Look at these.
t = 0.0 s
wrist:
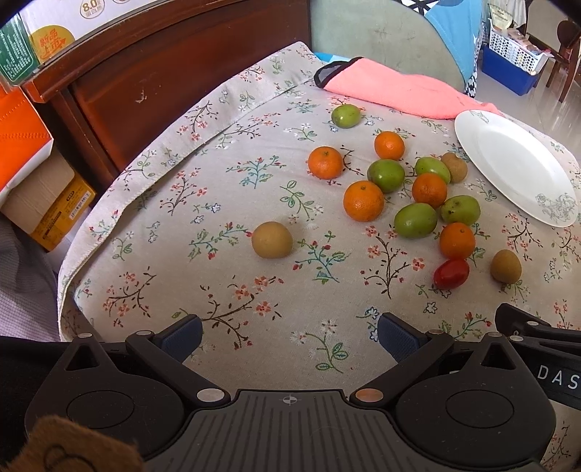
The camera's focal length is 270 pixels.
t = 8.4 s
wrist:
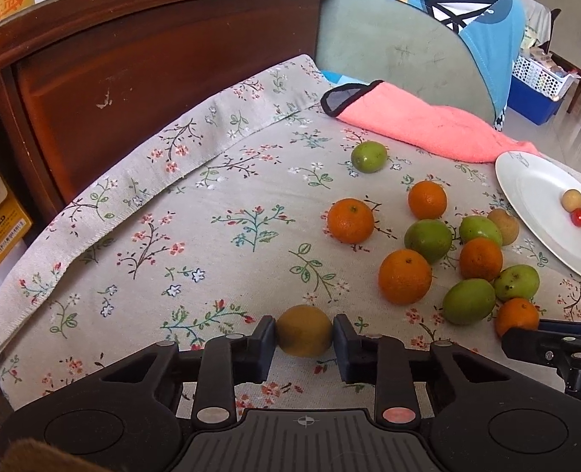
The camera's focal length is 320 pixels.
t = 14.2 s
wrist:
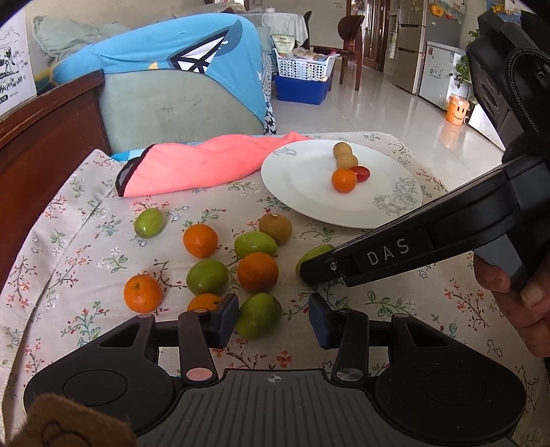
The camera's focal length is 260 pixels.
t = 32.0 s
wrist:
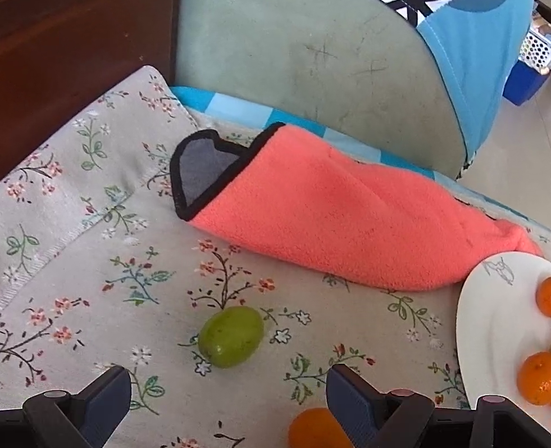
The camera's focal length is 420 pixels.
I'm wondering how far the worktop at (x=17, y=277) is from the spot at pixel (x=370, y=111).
Somewhere around 33.4 cm.
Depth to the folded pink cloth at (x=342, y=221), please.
It's about 27.3 cm away.
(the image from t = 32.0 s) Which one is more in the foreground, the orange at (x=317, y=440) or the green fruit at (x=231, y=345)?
The orange is the nearer one.
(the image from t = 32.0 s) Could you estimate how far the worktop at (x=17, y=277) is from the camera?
That's 22.0 cm.
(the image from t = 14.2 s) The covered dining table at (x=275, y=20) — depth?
About 173.7 cm from the camera.
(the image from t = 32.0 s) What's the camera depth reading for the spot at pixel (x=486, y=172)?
Its depth is about 106.9 cm.
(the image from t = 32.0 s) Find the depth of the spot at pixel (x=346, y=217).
Its depth is about 27.5 cm.
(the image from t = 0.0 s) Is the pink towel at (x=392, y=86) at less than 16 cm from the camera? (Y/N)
N
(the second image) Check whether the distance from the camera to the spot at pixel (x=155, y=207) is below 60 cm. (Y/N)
Y
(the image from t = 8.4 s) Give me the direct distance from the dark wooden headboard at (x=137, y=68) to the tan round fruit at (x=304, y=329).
Roughly 25.0 cm.
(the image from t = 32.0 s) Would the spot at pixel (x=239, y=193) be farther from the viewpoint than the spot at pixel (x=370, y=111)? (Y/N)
N
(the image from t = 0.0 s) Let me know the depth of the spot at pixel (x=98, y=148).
Maybe 23.2 cm.
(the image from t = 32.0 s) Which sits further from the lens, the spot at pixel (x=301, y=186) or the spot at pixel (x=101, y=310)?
The spot at pixel (x=301, y=186) is farther.
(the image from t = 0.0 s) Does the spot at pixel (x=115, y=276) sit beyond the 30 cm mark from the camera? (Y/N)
N
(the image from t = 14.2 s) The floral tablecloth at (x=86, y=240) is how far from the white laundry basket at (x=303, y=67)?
That's roughly 175.9 cm.
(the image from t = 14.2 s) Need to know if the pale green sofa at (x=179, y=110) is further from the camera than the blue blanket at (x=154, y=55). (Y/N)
Y
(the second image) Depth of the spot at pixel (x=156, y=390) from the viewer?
Close to 6.9 cm.
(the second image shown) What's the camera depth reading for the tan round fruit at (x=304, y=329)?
Approximately 13.7 cm.
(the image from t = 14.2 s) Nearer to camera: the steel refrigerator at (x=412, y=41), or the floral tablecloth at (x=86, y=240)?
The floral tablecloth is nearer.
